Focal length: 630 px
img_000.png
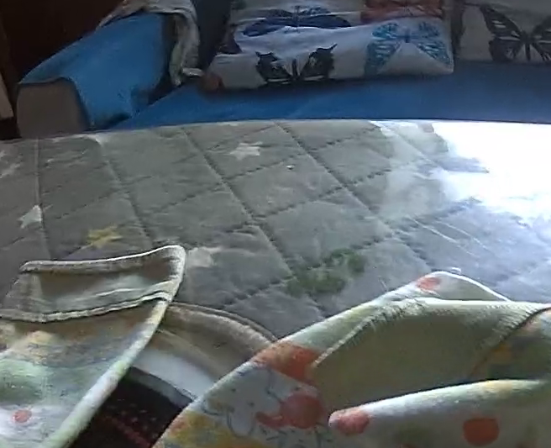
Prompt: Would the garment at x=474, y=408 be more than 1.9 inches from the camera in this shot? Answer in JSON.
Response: {"answer": true}

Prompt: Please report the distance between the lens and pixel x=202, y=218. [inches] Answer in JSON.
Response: {"answer_in": 12.7}

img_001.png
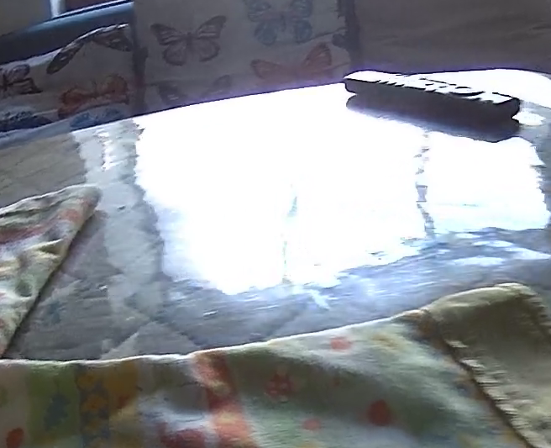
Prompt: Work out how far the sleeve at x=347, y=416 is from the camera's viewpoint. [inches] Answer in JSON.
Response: {"answer_in": 7.4}

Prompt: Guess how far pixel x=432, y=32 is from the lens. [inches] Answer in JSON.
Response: {"answer_in": 66.5}

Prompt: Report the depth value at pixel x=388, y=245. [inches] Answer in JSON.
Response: {"answer_in": 11.5}

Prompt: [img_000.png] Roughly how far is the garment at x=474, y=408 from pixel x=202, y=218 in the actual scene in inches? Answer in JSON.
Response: {"answer_in": 8.7}

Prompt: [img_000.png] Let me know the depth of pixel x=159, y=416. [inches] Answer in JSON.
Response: {"answer_in": 8.4}

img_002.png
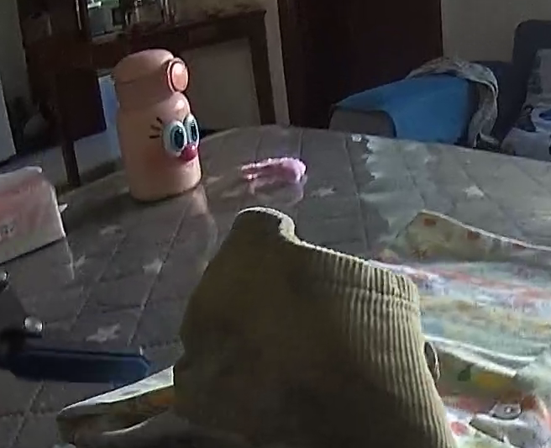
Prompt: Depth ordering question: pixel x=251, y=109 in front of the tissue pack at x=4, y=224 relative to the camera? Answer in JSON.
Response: {"answer": false}

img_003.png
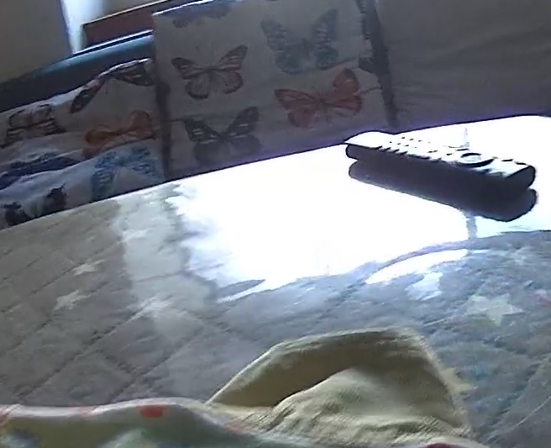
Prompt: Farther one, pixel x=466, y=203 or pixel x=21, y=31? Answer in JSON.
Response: {"answer": "pixel x=21, y=31"}

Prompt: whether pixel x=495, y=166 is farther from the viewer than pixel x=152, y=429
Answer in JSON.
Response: {"answer": true}

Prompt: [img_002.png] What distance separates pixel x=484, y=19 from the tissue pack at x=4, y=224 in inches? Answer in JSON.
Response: {"answer_in": 76.3}

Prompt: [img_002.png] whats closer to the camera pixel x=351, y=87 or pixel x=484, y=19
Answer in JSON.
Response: {"answer": "pixel x=484, y=19"}

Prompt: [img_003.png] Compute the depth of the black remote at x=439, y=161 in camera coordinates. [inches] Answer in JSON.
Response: {"answer_in": 16.7}

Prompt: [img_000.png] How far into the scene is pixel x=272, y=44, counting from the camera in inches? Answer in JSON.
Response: {"answer_in": 58.7}

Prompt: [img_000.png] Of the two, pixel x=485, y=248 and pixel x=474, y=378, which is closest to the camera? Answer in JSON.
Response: {"answer": "pixel x=474, y=378"}

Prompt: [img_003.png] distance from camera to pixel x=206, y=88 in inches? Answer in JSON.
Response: {"answer_in": 67.4}

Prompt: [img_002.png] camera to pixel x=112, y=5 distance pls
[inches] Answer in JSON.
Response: {"answer_in": 185.8}

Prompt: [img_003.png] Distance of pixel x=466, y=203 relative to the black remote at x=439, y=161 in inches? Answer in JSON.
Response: {"answer_in": 1.8}

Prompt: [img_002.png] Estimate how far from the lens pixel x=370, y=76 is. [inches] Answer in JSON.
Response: {"answer_in": 109.1}

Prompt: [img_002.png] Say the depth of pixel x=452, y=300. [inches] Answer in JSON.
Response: {"answer_in": 14.8}

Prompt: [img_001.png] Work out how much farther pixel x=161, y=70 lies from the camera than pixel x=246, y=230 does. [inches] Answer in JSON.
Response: {"answer_in": 55.6}

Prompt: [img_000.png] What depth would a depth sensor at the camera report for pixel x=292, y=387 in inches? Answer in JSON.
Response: {"answer_in": 7.2}

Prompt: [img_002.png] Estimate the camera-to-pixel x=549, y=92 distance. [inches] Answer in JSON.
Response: {"answer_in": 67.8}

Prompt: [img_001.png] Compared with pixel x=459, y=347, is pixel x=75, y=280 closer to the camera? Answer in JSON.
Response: {"answer": false}

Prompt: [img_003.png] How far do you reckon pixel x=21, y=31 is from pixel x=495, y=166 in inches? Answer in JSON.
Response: {"answer_in": 75.8}

